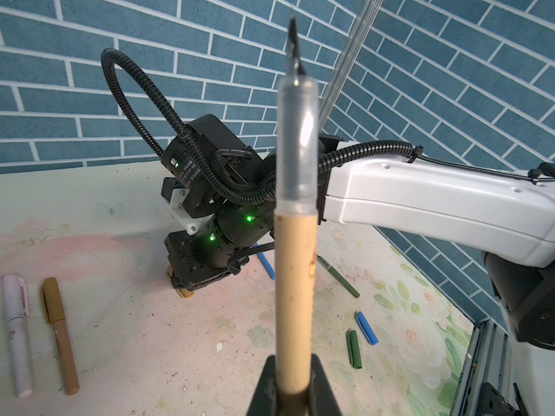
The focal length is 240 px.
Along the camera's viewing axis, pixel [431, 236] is 180mm out.
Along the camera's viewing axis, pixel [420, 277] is 611mm out.
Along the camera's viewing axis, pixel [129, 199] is 460mm out.
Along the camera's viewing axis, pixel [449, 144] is 590mm out.
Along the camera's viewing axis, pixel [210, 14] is 458mm out.
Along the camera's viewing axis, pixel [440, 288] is 663mm out.
